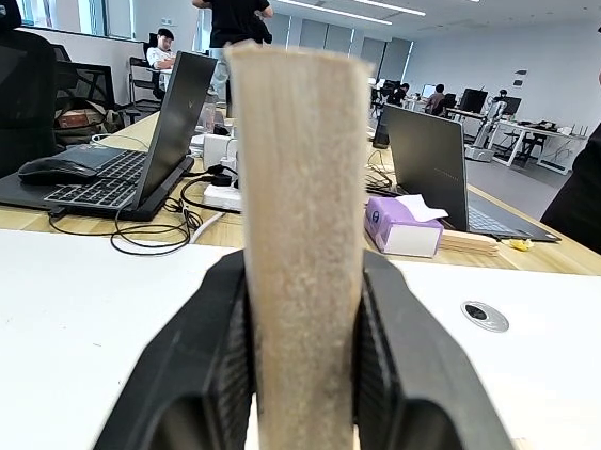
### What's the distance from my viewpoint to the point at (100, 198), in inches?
21.6

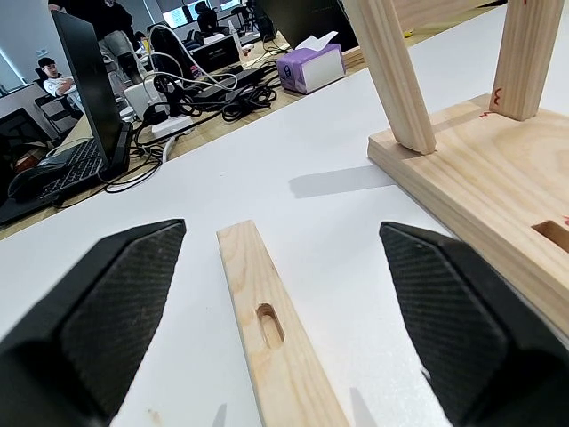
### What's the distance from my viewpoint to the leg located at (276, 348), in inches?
6.1

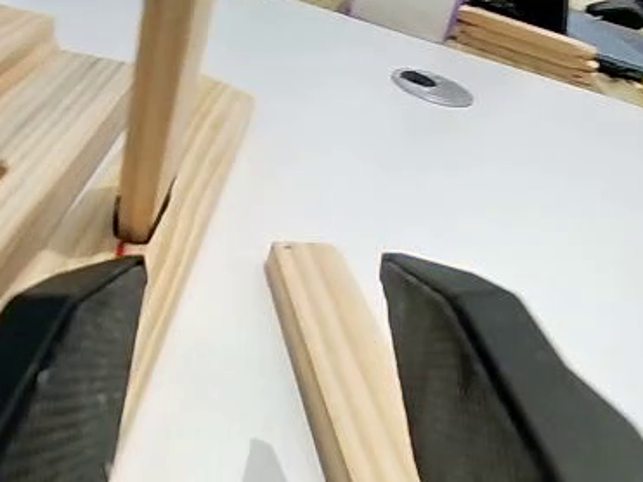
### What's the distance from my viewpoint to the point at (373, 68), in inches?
14.8

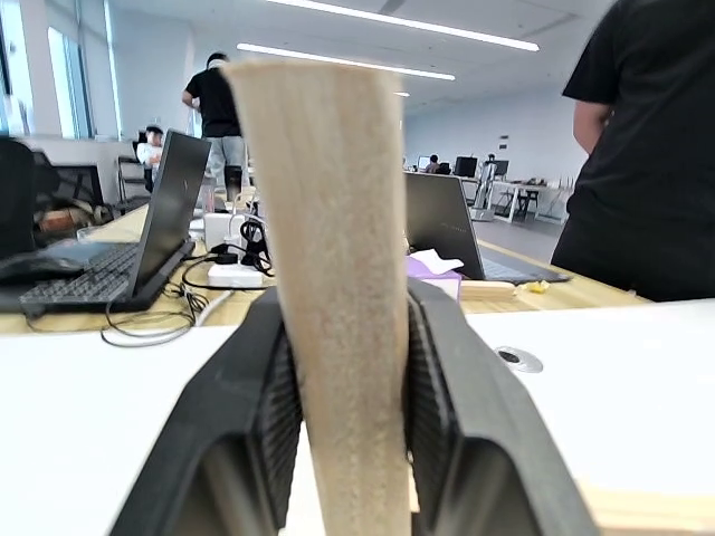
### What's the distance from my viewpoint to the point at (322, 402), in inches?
2.7

